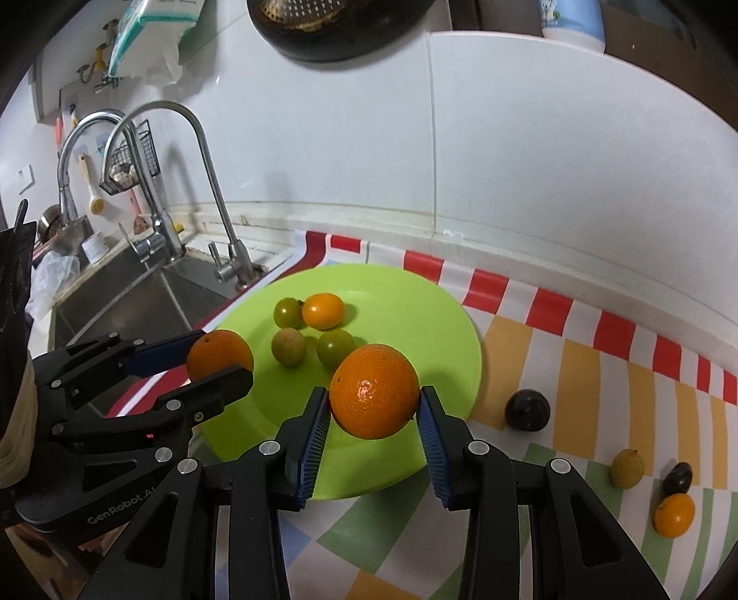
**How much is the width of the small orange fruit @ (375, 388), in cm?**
The small orange fruit @ (375, 388) measures 3.8 centimeters across.

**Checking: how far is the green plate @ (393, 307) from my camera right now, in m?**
Seen from the camera, the green plate @ (393, 307) lies at a depth of 0.243 meters.

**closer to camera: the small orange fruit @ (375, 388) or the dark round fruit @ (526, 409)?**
The nearer to the camera, of the small orange fruit @ (375, 388) and the dark round fruit @ (526, 409), is the small orange fruit.

